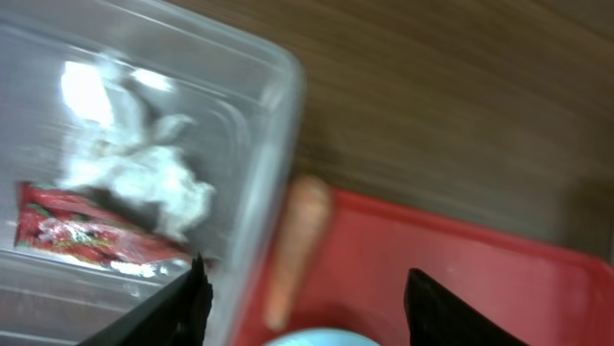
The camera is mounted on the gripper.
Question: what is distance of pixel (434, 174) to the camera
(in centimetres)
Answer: 30 centimetres

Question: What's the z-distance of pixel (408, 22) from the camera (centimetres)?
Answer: 30 centimetres

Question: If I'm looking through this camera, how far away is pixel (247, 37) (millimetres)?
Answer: 268 millimetres

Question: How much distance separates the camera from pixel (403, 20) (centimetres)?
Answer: 30 centimetres

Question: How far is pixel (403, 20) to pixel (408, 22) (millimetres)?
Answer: 5 millimetres

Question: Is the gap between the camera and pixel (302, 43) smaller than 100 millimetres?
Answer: no

